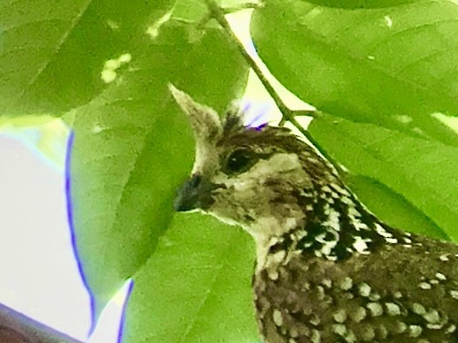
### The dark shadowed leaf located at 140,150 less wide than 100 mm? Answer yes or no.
yes

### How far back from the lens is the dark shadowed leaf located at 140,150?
Seen from the camera, the dark shadowed leaf located at 140,150 lies at a depth of 699 mm.

